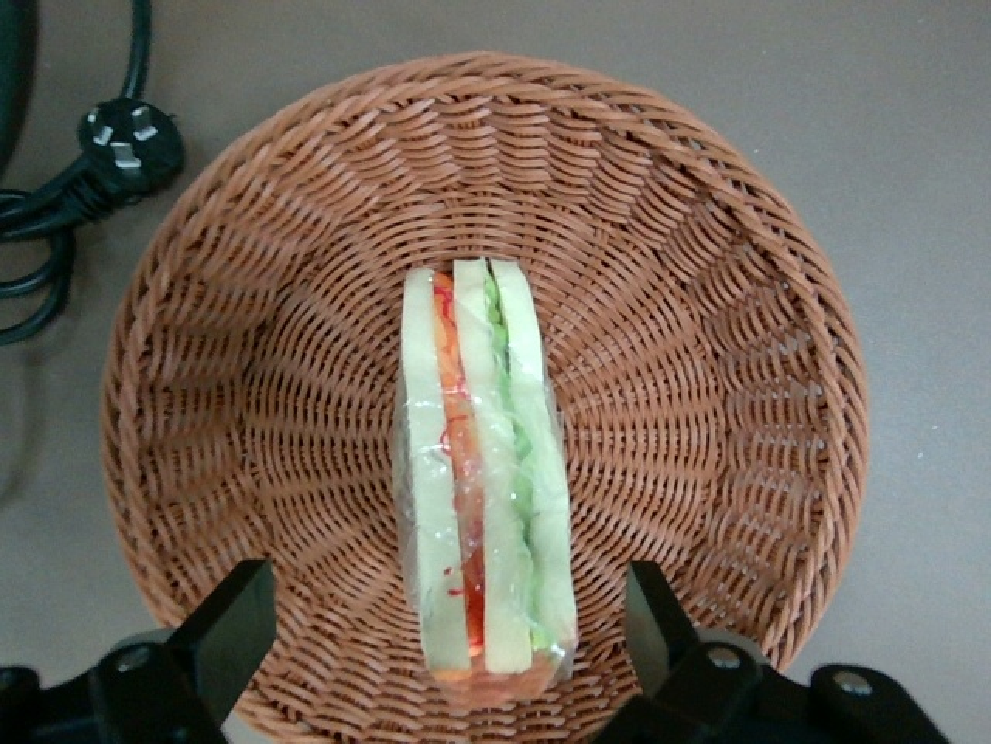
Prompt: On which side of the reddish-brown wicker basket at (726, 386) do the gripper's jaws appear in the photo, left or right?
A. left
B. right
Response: A.

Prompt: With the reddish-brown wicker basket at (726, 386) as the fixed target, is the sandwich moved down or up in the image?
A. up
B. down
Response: A.

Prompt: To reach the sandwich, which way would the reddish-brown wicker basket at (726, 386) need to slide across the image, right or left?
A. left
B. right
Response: A.

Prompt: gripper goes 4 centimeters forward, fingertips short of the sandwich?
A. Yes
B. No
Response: B.

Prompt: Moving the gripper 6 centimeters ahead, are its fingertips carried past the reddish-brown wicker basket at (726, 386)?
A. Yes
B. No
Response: B.

